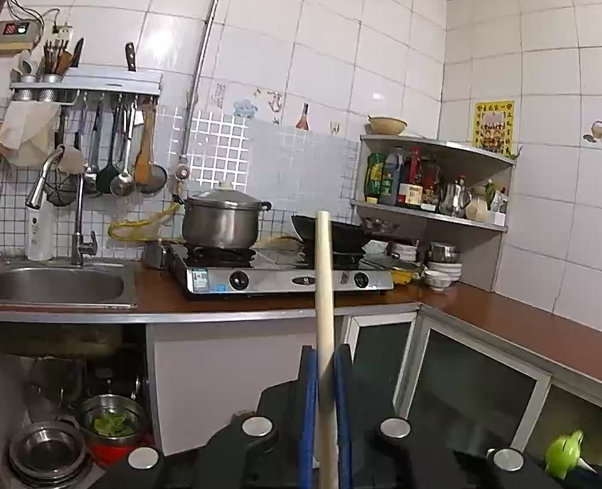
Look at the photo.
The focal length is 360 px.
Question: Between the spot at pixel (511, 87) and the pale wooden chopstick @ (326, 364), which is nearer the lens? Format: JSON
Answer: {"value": "pale wooden chopstick @ (326, 364)"}

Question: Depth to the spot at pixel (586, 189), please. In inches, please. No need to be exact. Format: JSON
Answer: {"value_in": 46}

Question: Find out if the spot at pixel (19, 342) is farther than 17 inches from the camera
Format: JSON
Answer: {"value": true}

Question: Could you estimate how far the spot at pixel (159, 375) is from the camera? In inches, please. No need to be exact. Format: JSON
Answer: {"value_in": 35}

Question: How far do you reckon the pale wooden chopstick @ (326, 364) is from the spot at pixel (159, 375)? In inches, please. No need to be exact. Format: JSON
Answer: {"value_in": 37}

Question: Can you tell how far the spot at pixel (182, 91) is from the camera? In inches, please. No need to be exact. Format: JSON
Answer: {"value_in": 50}

